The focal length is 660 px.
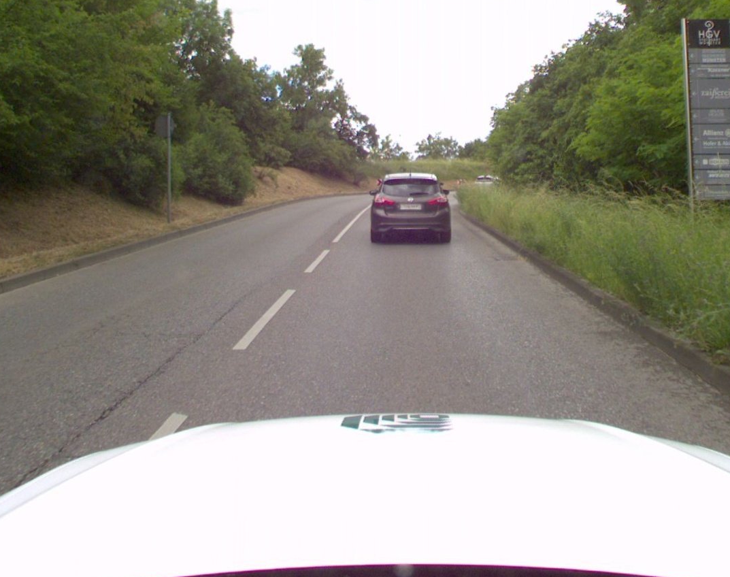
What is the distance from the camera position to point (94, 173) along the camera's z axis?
18184 millimetres

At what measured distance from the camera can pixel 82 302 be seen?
806cm

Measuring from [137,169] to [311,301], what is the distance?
12467 mm

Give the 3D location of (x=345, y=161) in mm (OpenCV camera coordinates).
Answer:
(-1477, -9627, 49522)

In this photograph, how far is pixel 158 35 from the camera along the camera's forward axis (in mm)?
23654

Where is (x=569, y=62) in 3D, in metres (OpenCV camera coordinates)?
(7.30, -7.89, 22.21)

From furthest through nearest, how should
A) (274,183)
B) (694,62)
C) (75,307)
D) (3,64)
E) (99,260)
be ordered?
(274,183), (99,260), (3,64), (694,62), (75,307)

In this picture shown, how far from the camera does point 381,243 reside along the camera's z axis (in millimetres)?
14337

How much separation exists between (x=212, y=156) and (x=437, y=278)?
1769 centimetres

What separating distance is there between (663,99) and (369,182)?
136 feet

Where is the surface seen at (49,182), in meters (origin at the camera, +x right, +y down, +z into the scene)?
(-7.83, -2.65, 16.46)

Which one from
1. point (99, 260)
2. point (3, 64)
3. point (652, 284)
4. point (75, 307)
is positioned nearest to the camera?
point (652, 284)

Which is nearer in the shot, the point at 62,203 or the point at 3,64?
the point at 3,64

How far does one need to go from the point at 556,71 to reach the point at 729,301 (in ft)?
65.7

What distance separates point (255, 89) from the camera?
35838 millimetres

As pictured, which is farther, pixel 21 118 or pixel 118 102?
pixel 118 102

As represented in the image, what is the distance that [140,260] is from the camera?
11.6 meters

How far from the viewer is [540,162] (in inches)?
849

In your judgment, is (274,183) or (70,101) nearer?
(70,101)

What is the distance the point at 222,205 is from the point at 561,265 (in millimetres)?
18277

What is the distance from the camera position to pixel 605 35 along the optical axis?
24.9 metres

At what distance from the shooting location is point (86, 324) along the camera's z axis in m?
6.92

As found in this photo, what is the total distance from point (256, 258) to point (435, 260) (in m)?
3.20
